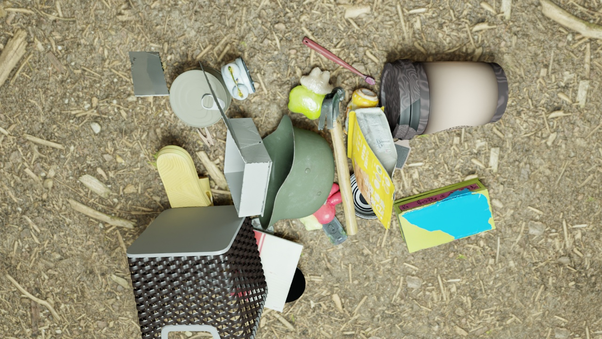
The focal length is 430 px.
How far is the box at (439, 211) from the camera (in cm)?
106.8
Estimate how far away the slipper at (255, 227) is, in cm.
113.8
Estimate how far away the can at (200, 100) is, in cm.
98.2
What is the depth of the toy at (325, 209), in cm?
107.4
